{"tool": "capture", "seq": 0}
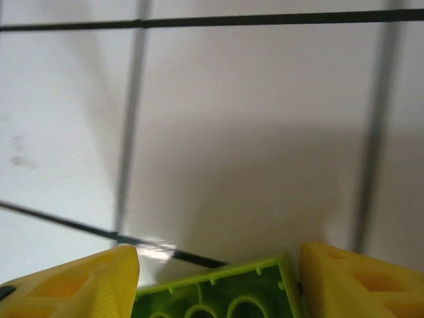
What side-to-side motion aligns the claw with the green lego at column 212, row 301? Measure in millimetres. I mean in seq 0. left 2
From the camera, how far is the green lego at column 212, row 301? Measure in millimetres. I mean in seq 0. 102
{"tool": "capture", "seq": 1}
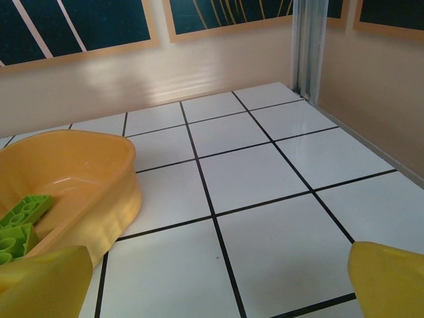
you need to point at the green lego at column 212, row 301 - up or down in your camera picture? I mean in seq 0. down
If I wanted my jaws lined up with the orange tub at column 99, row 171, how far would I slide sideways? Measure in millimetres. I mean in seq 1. left 130
